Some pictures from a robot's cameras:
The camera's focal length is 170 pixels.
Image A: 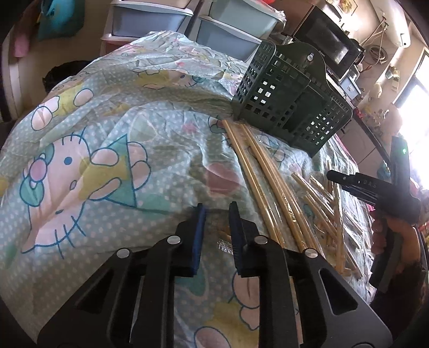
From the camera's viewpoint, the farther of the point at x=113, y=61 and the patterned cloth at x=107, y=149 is the point at x=113, y=61.
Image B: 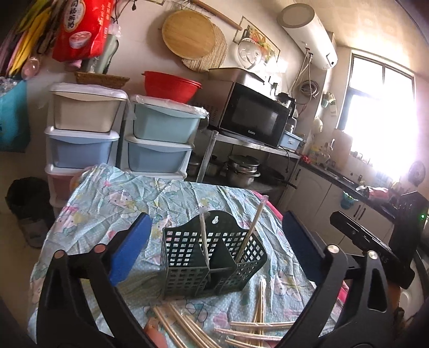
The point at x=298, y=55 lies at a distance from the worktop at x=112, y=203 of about 217.2 cm.
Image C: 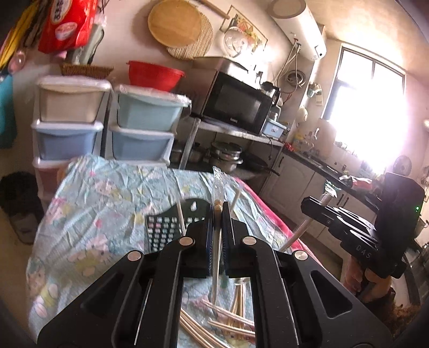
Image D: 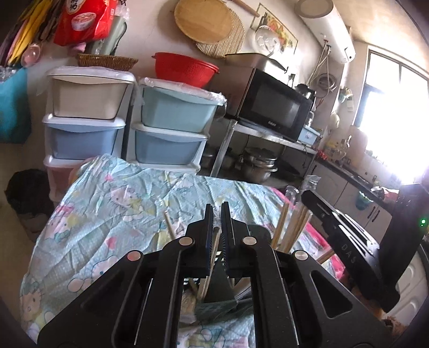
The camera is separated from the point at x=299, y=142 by 120.7 cm.
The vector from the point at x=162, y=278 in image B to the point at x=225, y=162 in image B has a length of 109.5 cm.
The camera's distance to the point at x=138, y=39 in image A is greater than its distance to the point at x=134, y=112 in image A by 16.5 cm.
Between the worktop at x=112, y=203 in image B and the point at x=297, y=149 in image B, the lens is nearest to the worktop at x=112, y=203 in image B.
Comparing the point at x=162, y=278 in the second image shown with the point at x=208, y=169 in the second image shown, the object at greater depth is the point at x=208, y=169 in the second image shown.
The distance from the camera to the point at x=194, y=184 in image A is 12.9 cm.
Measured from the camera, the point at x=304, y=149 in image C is 175.1 cm away.
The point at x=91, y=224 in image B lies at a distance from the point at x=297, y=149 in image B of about 177.1 cm.
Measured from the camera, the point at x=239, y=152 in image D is 124.8 cm away.
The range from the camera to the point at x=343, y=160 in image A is 34.3 cm.
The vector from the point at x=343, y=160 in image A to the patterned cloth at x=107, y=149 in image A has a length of 48.9 cm.
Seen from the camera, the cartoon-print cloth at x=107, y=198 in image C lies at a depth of 39.1 cm.
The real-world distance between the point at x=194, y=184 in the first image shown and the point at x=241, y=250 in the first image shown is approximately 7.1 cm.
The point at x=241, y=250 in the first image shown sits 7.1 cm from the camera.
